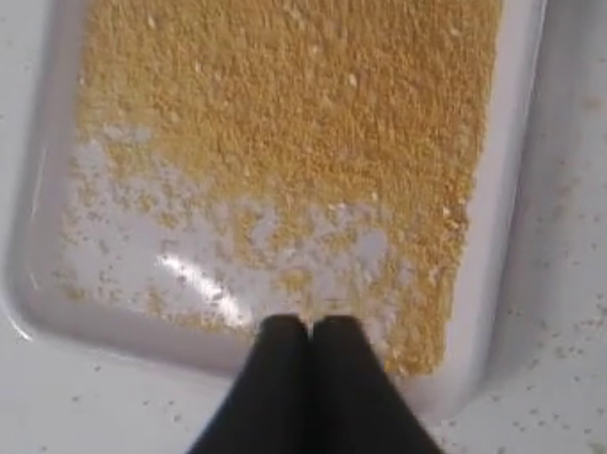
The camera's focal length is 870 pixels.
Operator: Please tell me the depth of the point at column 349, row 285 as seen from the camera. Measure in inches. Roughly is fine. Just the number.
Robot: 13
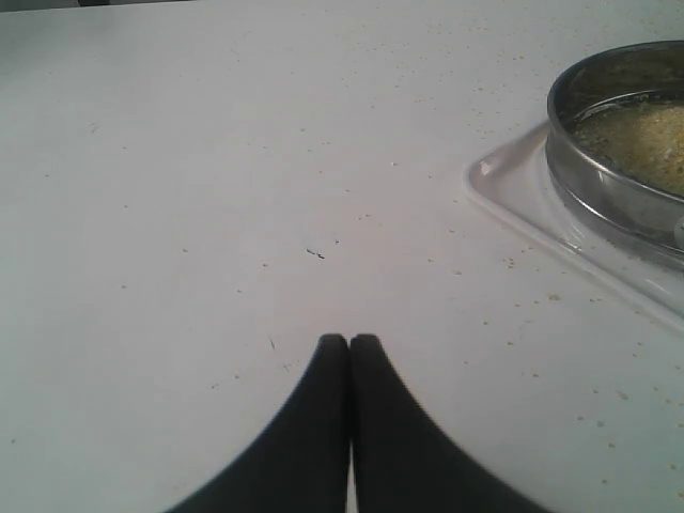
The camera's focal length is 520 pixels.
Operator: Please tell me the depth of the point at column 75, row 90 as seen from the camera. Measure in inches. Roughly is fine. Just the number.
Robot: 20
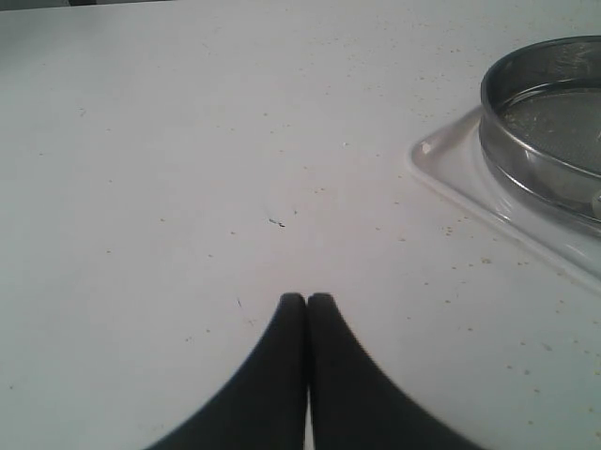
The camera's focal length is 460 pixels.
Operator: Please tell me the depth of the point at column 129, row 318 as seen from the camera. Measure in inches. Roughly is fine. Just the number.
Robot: 11
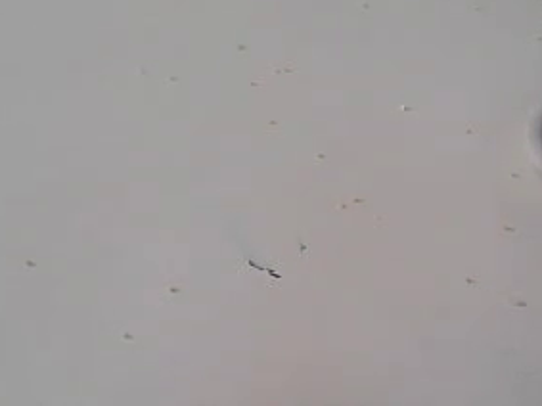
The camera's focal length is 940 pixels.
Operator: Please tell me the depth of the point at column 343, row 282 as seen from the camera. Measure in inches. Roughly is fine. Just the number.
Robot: 13
